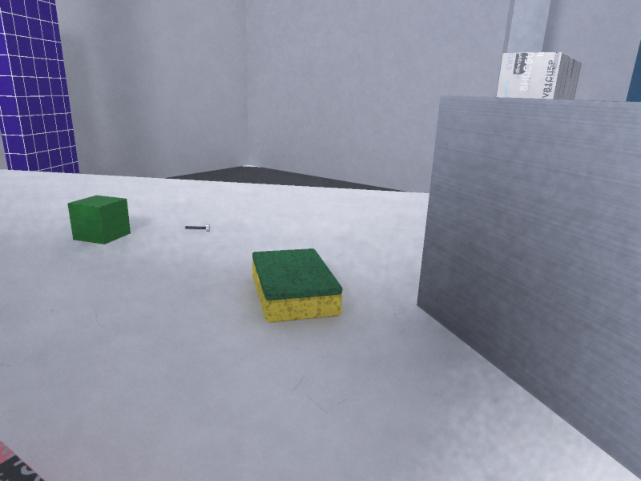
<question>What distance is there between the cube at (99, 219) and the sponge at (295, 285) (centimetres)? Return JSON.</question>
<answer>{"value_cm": 26.8}</answer>
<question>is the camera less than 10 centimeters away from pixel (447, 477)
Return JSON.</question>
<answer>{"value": false}</answer>
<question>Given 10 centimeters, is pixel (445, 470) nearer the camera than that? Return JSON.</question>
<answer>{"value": false}</answer>
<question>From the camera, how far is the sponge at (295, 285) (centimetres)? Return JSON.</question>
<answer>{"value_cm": 34.7}</answer>
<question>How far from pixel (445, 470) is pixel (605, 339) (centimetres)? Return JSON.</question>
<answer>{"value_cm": 10.2}</answer>
